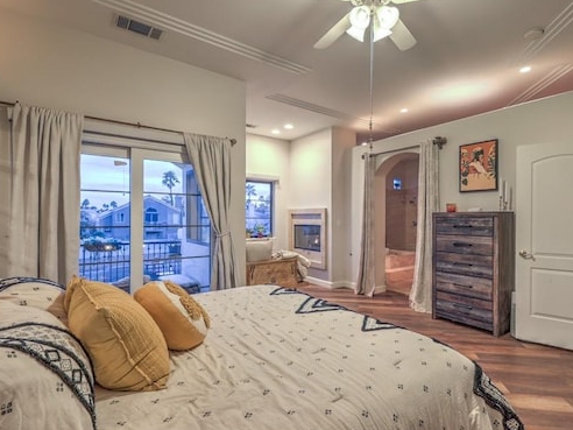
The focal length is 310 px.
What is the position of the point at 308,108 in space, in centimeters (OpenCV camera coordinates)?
(35, -160, 463)

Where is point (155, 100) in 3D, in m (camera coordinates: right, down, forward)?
(-1.28, -1.13, 3.21)

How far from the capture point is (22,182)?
257 cm

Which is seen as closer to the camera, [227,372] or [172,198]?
[227,372]

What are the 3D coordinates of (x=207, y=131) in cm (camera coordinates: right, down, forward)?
(-85, -92, 350)

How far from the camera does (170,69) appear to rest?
10.8 ft

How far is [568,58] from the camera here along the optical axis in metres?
2.92

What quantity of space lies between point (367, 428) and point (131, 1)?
312 cm

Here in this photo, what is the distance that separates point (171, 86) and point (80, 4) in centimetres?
92

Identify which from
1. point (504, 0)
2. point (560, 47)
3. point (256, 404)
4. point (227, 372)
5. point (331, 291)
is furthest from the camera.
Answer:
point (331, 291)

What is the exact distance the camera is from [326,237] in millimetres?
5642

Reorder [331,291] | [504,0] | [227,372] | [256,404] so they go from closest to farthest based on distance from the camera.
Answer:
[256,404] < [227,372] < [504,0] < [331,291]

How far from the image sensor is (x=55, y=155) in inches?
105

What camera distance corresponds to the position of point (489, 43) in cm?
275

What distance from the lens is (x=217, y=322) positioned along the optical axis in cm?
191

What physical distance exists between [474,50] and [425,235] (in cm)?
235

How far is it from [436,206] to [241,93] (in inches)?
117

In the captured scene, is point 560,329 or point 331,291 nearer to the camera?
point 560,329

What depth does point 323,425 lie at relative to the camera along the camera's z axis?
935 millimetres

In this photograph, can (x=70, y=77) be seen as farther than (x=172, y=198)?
No

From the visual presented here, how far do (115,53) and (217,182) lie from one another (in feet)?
4.80

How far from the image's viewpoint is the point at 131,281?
123 inches

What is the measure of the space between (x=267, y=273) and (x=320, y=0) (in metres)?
3.34
